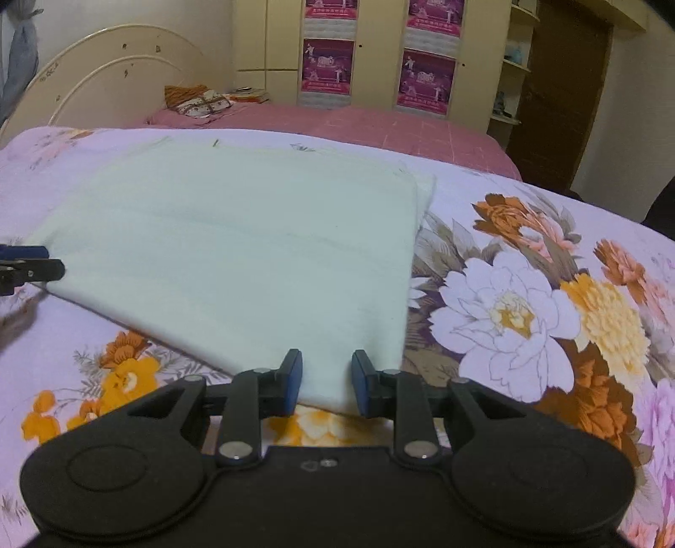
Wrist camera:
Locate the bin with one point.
No bin in view
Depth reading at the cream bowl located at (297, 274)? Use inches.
No cream bowl in view
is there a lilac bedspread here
Yes
